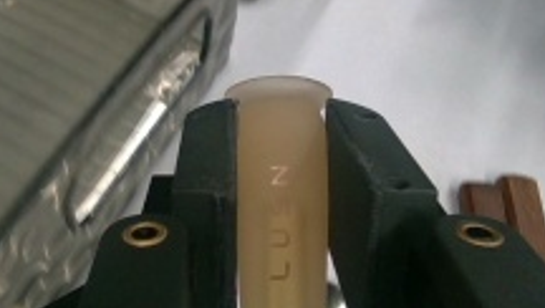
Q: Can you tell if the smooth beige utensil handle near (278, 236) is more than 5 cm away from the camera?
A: yes
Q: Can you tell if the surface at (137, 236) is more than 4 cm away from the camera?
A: yes
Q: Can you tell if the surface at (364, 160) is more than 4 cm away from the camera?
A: yes
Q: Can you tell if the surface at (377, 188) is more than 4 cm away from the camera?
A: yes
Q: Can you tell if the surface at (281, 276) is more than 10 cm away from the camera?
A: no
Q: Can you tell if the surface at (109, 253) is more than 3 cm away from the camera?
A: yes
